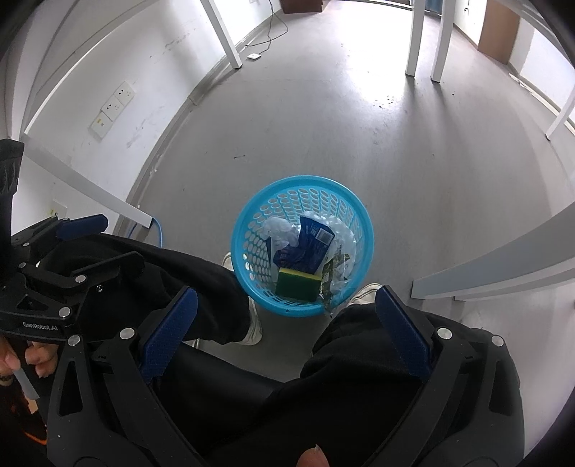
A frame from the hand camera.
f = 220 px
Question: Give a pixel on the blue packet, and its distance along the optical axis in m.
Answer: (306, 246), 0.444 m

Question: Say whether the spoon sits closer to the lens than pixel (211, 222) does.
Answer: The camera can't see the spoon from here.

